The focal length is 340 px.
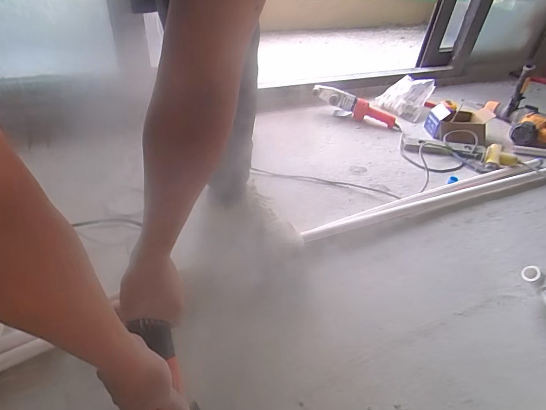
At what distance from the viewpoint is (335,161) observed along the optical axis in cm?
109.9

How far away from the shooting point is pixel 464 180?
3.550 ft

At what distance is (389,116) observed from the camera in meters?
1.391

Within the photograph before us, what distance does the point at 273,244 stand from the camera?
66.8cm

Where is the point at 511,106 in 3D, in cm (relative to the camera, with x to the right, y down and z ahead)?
(101.3, -41.6, 145.3)

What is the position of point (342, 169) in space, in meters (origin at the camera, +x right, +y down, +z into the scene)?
(0.220, -0.111, 1.076)

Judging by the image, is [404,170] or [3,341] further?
[404,170]

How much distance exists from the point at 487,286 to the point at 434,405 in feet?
1.036

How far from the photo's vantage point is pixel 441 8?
156.3 cm

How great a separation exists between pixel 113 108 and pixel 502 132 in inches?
56.99

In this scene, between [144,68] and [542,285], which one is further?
[144,68]

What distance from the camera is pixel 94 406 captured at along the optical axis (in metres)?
0.523

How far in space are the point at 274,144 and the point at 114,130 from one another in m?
0.562

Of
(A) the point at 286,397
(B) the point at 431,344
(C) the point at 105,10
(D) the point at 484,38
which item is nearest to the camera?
(A) the point at 286,397

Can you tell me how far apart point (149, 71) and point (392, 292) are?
97.5cm

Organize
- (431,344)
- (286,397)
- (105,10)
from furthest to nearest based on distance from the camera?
(105,10)
(431,344)
(286,397)

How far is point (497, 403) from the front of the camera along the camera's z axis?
580mm

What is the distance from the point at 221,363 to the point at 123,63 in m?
0.944

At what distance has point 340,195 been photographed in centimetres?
97.7

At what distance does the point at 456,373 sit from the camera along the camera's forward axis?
626 millimetres

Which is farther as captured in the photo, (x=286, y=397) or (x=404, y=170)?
(x=404, y=170)

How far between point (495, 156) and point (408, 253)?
2.008ft

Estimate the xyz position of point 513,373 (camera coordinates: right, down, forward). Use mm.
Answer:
(435, 304, 619)
